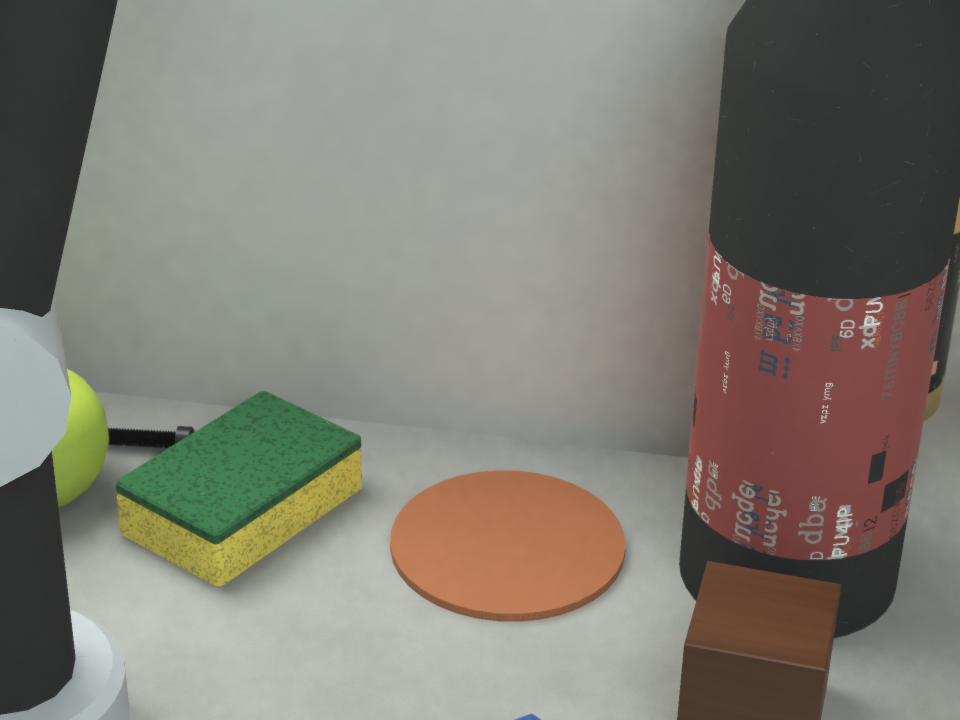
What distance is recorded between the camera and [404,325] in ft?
2.904

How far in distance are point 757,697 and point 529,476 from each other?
0.189 meters

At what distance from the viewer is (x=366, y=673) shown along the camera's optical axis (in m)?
0.772

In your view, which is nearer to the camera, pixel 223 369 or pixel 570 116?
pixel 570 116

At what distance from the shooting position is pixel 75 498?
86.3 cm

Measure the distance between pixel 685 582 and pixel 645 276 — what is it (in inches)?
5.10

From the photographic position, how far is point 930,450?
2.968 ft

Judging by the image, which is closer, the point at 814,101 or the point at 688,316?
the point at 814,101

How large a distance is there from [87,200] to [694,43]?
0.895ft

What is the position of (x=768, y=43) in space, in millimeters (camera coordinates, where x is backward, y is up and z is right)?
(-682, 106, 97)

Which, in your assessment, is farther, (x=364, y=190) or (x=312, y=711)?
(x=364, y=190)

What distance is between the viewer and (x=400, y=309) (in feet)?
2.891

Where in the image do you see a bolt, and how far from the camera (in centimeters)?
[148, 437], 88.8 centimeters

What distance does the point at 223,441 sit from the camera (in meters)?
0.851

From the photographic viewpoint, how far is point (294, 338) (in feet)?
2.948

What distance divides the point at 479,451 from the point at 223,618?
0.154 meters

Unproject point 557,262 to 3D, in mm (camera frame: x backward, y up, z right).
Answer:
(-856, 41, 33)

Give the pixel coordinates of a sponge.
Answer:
(239, 487)

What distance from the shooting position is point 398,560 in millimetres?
824
